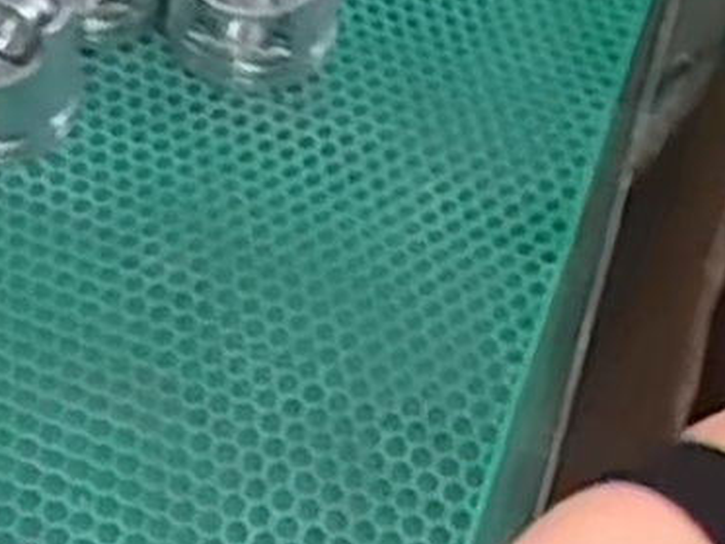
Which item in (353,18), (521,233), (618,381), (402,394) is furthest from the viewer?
(618,381)

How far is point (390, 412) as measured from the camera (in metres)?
0.620

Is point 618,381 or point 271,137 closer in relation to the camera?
point 271,137

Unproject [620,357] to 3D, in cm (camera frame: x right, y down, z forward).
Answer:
(18.9, 6.3, 102.6)

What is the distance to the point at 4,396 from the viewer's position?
59.7 cm

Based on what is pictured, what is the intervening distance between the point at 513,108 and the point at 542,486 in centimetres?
24.7

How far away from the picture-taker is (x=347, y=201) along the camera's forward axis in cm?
70.5

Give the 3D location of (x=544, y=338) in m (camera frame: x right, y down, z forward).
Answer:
(0.087, 0.032, 0.663)

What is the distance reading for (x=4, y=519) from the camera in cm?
55.8

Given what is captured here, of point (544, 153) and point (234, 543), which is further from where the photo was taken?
point (544, 153)

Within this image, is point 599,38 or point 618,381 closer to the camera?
point 599,38

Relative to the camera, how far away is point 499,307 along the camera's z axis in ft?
2.207

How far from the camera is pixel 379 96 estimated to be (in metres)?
0.768

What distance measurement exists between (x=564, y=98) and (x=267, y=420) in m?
0.298

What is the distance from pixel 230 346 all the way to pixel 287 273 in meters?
0.053

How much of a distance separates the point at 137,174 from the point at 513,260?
19.7cm

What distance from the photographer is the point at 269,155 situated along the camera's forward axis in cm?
72.4

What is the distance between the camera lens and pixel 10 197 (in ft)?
2.211

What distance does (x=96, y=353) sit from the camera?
0.624 meters

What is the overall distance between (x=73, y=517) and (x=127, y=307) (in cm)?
11.8

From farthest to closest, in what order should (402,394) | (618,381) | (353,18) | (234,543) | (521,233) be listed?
(618,381)
(353,18)
(521,233)
(402,394)
(234,543)

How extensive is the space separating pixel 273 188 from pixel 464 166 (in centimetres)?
10.5

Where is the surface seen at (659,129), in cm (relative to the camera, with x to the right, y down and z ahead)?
(50.1, -24.1, 236.8)
